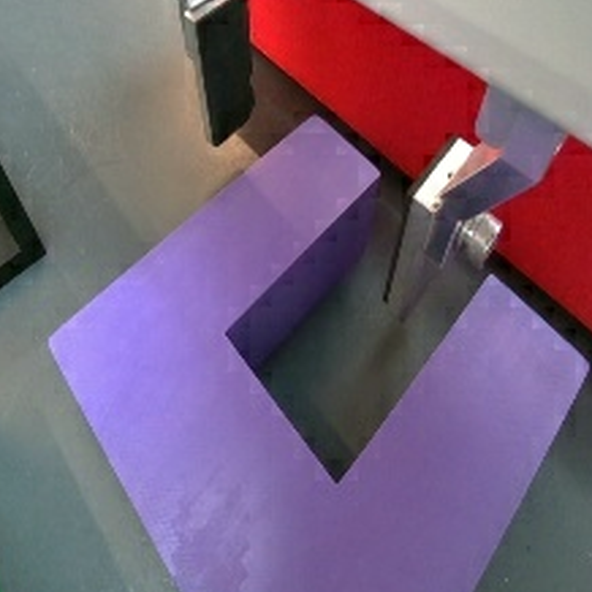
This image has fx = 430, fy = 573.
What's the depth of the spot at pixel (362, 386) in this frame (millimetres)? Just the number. 137
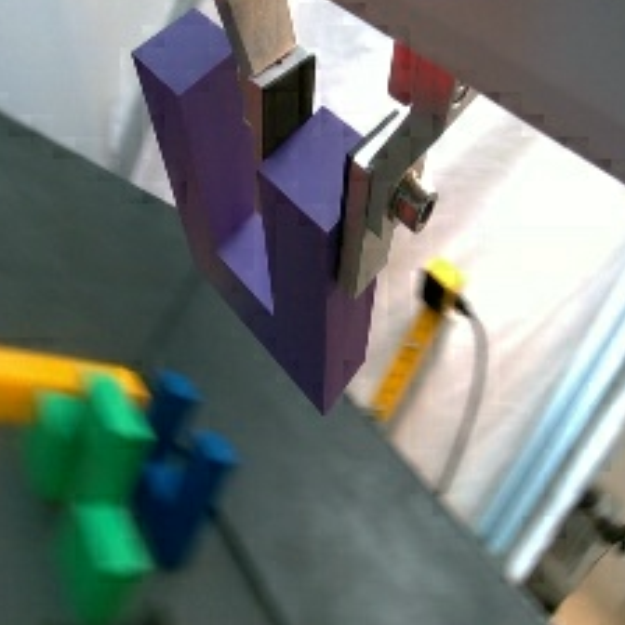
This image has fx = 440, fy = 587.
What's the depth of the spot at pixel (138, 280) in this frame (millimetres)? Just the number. 601
